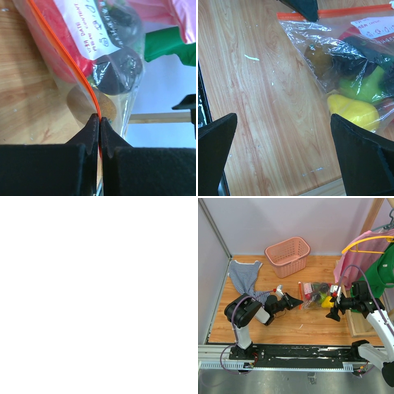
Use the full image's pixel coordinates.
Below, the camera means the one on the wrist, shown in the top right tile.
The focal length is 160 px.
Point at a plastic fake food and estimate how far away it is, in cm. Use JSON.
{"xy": [356, 112], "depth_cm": 23.2}
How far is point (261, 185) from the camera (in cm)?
30.3
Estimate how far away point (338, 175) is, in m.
0.305
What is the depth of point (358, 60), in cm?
23.6
